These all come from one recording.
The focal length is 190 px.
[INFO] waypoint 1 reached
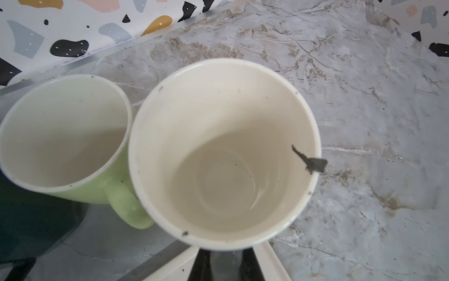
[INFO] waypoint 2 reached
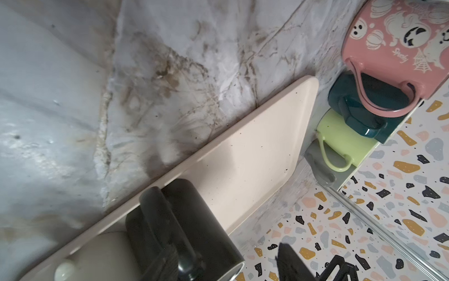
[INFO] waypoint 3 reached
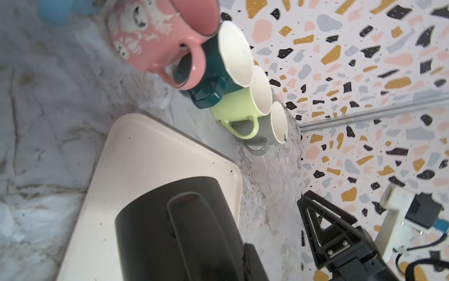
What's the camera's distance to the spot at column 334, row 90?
25.4in.
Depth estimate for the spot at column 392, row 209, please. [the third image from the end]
8.5in.
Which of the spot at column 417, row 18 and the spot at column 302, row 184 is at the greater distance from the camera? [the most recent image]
The spot at column 302, row 184.
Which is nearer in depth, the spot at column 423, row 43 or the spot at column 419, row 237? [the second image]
The spot at column 423, row 43.
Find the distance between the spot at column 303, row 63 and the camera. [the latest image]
22.0in.
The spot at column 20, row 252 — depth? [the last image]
6.5in.
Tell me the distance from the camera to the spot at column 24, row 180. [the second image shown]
4.6in.
